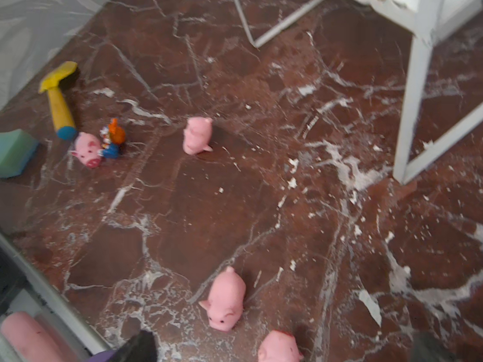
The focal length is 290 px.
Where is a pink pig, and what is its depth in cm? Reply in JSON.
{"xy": [224, 304], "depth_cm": 25.0}
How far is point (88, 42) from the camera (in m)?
0.576
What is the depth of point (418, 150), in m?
0.295
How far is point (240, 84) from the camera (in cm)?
40.8
